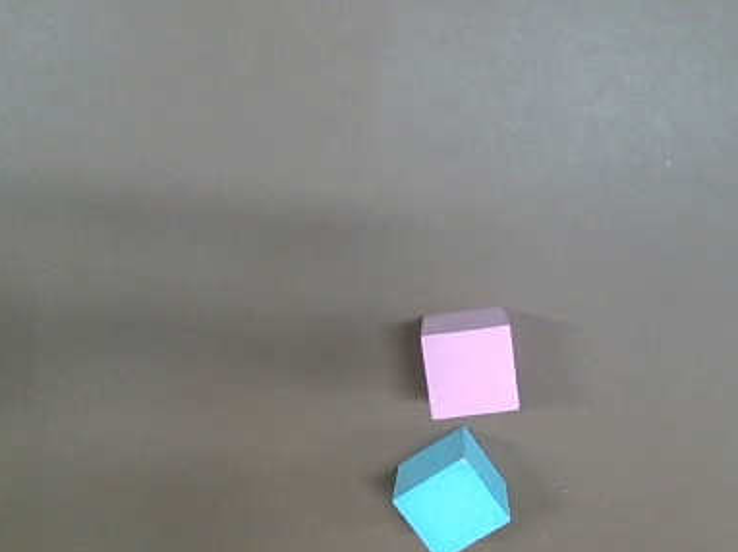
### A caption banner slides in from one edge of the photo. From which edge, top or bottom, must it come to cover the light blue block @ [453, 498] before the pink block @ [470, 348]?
bottom

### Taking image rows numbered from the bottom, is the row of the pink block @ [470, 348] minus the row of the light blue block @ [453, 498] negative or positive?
positive

